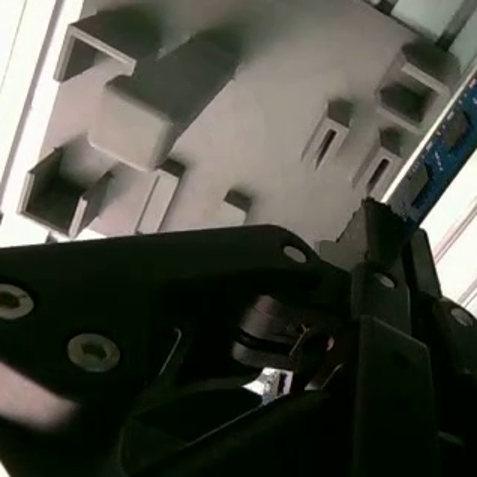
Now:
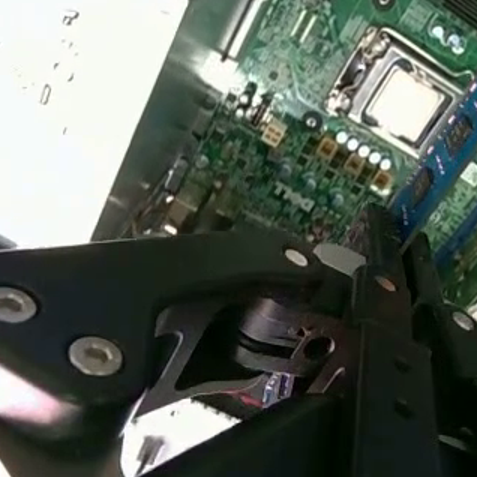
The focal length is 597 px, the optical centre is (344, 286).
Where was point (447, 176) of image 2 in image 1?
moved
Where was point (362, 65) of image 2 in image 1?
out of view
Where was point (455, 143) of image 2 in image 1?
moved
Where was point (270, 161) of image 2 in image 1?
out of view
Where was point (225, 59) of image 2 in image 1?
out of view
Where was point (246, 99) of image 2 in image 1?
out of view
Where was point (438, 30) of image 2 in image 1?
out of view
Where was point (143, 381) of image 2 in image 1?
on the gripper
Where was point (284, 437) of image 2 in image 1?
on the gripper
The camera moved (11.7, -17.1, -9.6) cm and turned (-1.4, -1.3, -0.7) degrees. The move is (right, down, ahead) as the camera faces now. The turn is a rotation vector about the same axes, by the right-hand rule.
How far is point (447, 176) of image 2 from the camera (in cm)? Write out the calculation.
Same point in image 1: it moved, so can't triangulate
Depth: about 14.9 cm
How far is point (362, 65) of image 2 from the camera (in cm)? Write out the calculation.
Same point in image 1: out of view, so can't triangulate
Depth: about 31.3 cm
